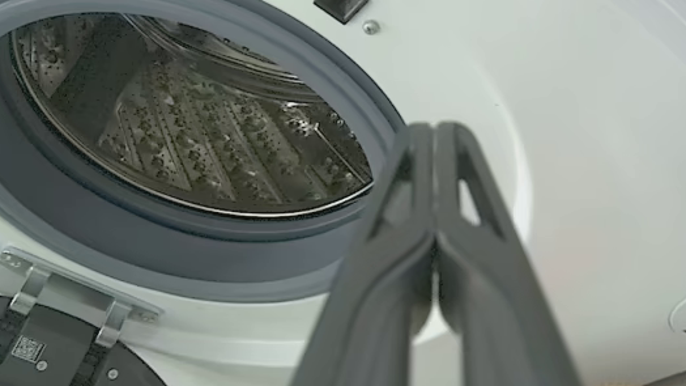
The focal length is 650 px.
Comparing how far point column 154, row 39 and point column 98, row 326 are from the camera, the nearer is point column 98, row 326.
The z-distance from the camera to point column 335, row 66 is 36.7 centimeters.
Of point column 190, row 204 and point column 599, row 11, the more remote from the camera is point column 190, row 204.
